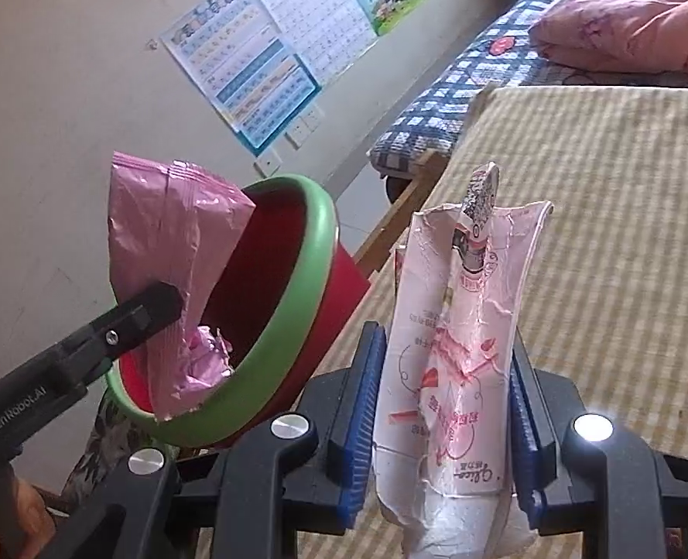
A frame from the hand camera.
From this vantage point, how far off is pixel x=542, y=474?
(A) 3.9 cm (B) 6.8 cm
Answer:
B
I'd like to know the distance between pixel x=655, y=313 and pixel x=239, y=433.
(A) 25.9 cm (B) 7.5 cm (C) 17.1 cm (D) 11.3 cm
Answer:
A
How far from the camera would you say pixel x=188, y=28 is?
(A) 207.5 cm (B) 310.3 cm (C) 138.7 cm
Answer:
C
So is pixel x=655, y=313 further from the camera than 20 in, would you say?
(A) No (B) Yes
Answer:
A
